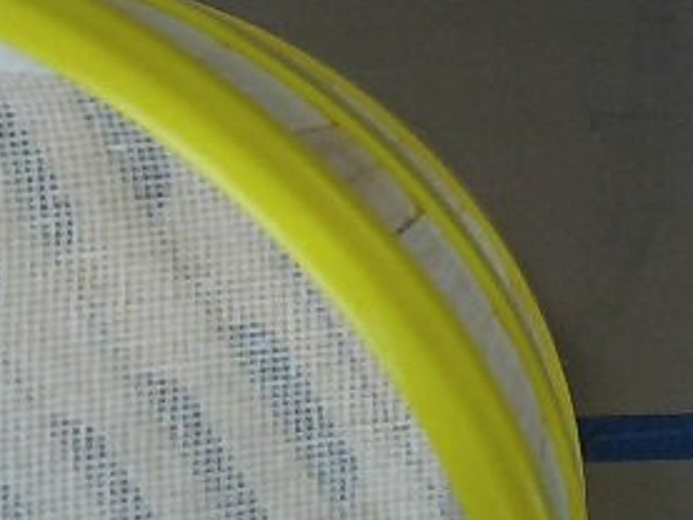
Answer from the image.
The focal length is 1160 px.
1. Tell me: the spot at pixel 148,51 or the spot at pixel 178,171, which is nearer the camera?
The spot at pixel 148,51.
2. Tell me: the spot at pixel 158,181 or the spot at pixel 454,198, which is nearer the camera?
The spot at pixel 158,181.
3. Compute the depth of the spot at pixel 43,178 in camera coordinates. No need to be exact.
16 cm.
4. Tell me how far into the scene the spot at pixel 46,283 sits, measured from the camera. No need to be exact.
16 cm.
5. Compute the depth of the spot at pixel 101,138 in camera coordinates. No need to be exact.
16 cm.
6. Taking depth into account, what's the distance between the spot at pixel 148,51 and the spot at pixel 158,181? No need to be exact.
3 cm.
